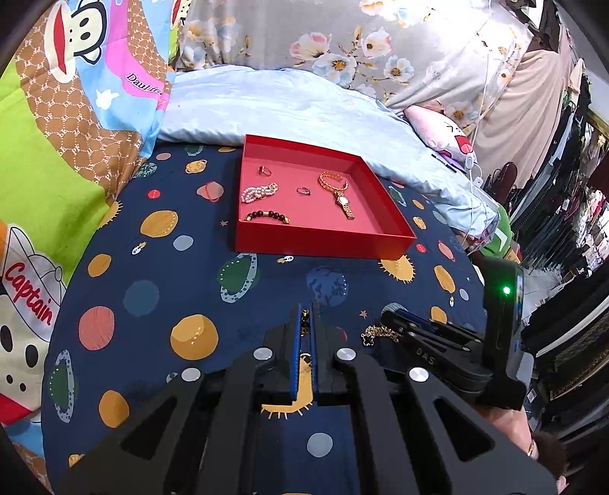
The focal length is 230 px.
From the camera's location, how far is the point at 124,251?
21.5 centimetres

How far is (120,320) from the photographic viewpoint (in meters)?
0.167

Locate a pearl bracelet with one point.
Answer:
(259, 192)

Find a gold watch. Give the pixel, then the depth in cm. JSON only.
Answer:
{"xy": [343, 201], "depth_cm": 39.1}

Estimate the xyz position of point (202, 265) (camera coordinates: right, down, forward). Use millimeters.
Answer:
(-113, 20, 241)

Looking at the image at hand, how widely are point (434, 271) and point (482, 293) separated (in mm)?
149

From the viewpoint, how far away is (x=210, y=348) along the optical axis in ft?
0.609

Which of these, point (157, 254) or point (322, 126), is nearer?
point (157, 254)

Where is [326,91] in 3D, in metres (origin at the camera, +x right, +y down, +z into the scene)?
(0.101, -0.730, 0.923)

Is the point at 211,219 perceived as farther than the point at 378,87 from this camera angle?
No

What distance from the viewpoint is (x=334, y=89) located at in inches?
38.13

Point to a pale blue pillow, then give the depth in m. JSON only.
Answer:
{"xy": [274, 110], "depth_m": 0.550}

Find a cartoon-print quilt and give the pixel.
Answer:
(57,133)

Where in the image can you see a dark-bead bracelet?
(267, 216)

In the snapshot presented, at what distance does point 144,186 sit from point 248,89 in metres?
0.580

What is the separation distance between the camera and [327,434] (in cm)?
16.0

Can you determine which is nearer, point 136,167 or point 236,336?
point 236,336

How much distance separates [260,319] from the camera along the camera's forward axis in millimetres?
221

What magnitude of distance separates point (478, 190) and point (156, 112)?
107.1cm

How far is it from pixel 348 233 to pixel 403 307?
12.5cm

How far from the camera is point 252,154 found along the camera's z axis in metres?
0.413

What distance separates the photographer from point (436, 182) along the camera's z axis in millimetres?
598
